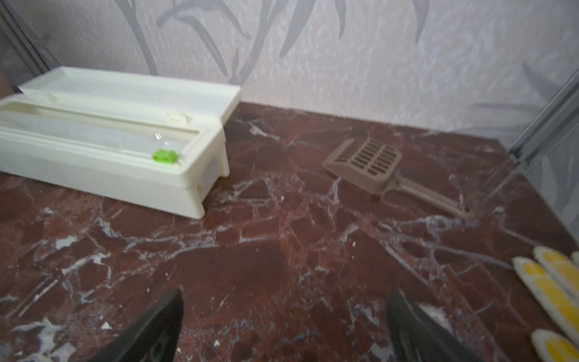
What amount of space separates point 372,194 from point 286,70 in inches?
11.78

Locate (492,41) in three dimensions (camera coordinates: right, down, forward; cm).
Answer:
(32.6, -20.3, 31.5)

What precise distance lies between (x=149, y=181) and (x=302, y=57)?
34.7 centimetres

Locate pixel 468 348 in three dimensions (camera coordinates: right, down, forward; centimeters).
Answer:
(15.4, 12.8, 16.8)

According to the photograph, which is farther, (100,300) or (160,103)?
(160,103)

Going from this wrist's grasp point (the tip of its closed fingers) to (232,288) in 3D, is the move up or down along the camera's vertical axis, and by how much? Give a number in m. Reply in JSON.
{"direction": "down", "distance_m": 0.046}

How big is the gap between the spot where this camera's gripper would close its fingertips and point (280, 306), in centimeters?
10.8

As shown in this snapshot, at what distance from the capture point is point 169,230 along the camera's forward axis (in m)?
0.241

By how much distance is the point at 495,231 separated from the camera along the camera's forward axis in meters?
0.243

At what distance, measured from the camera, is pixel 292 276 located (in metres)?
0.206

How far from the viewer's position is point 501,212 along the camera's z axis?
0.859ft

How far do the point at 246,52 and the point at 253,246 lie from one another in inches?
14.96

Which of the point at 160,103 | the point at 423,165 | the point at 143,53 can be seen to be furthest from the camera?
the point at 143,53

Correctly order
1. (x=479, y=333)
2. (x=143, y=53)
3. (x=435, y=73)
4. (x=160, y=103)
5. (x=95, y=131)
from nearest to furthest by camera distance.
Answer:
(x=479, y=333), (x=95, y=131), (x=160, y=103), (x=435, y=73), (x=143, y=53)

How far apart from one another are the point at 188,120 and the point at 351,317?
273 millimetres

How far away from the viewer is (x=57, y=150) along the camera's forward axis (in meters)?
0.222

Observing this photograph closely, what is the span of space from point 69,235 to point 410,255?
15.19 inches

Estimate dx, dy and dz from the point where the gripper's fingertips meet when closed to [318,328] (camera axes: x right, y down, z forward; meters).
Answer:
(0.030, 0.068, 0.081)

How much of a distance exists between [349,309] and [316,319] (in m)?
0.032

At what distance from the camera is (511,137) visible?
381 millimetres

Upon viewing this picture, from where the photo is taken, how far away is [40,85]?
32.1cm

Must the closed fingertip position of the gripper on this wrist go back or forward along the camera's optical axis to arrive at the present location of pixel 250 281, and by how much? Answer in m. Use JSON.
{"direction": "forward", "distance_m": 0.107}

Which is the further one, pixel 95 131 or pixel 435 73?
pixel 435 73

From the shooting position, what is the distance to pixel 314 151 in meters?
0.346

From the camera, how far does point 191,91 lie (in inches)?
12.12

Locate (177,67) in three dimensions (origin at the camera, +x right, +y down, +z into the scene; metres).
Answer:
(-0.255, -0.259, 0.491)

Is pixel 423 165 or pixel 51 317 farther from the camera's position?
pixel 423 165
